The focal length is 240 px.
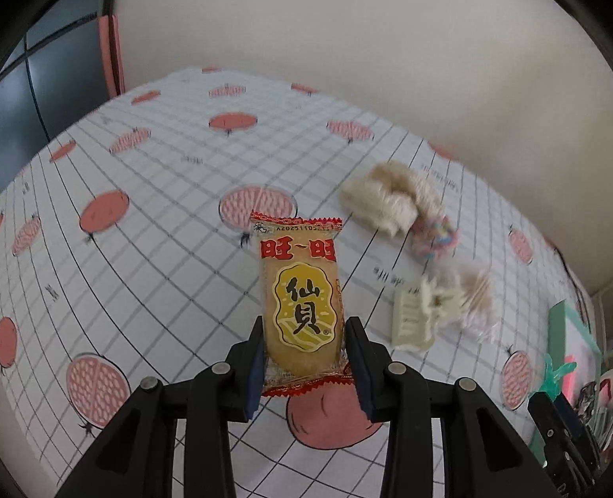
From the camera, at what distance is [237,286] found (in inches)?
6.81

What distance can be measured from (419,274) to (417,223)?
5.2 cm

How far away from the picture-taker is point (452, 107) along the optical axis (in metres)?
0.355

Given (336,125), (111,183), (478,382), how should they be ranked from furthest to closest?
(336,125), (111,183), (478,382)

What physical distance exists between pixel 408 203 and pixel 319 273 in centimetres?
13.5

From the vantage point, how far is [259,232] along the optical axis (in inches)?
5.03

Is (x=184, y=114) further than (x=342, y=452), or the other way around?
(x=184, y=114)

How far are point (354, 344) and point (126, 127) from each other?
17.77 inches

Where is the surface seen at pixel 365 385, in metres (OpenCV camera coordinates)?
(0.021, 0.049, 0.075)

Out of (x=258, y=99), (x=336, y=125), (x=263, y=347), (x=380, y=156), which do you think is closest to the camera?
(x=263, y=347)

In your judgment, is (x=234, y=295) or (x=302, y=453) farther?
(x=234, y=295)

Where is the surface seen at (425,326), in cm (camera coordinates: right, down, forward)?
(8.6, 5.5, 15.4)

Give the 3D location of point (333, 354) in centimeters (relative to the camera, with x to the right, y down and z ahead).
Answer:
(1.2, 4.7, 10.0)

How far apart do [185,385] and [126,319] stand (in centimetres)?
11.7

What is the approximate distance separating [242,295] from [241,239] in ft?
0.165

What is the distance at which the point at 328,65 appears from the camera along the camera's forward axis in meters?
0.429

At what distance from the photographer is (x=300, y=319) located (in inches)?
4.03

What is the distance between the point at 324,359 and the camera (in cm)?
9.9

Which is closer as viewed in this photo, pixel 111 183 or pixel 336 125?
pixel 111 183

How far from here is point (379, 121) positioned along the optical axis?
373 millimetres

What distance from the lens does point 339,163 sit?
27.7 cm

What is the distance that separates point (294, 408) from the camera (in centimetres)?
13.0

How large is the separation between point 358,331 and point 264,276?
1.98 inches
